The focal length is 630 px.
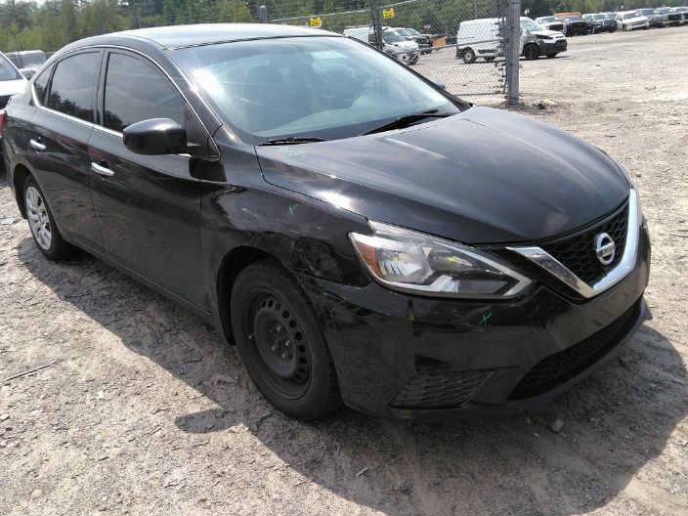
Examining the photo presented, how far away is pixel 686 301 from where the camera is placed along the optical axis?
3.70 m

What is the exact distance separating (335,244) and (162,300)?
2312 millimetres

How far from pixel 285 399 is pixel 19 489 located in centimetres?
118

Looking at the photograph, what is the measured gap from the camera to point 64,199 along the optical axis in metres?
4.36

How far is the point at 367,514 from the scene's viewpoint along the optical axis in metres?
2.38

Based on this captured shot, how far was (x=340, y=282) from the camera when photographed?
237cm

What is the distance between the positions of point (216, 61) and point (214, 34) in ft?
1.47

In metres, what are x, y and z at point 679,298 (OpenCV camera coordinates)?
(2.00, 0.24, 3.74)

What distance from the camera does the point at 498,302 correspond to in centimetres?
223

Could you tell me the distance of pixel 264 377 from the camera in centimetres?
297

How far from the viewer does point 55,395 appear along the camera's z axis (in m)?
3.31

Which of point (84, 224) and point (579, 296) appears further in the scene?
point (84, 224)

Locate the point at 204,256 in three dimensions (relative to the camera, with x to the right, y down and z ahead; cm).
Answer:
(-68, -1, 304)

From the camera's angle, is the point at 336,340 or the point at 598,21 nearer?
the point at 336,340

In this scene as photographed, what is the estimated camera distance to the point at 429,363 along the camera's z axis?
2279 millimetres

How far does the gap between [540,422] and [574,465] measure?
0.30m

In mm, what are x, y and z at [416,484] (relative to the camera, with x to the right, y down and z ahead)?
(289, 900, 2504)

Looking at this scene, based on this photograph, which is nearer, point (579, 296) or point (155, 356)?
point (579, 296)

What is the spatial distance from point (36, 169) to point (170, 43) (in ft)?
6.00

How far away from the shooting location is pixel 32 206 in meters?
5.06

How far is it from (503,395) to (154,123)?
1.96 metres

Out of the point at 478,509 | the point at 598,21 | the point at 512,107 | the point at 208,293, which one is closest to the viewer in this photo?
the point at 478,509

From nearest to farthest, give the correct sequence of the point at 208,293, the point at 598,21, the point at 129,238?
the point at 208,293, the point at 129,238, the point at 598,21
